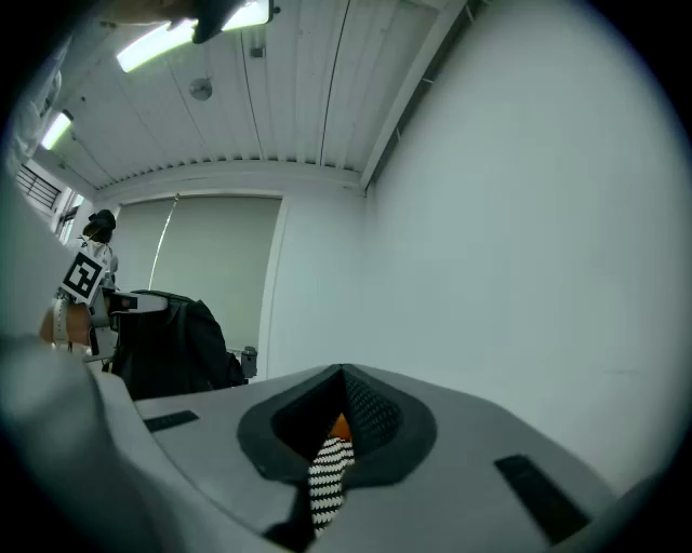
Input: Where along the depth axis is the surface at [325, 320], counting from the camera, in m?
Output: 1.55 m
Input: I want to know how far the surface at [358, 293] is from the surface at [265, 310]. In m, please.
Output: 0.94 m
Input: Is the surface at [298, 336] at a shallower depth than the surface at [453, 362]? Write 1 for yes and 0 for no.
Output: 0
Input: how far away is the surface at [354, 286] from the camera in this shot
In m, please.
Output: 1.68 m
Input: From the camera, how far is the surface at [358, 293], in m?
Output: 1.68 m
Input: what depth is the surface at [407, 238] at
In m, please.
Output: 1.09 m
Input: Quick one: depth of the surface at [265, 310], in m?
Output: 1.44 m
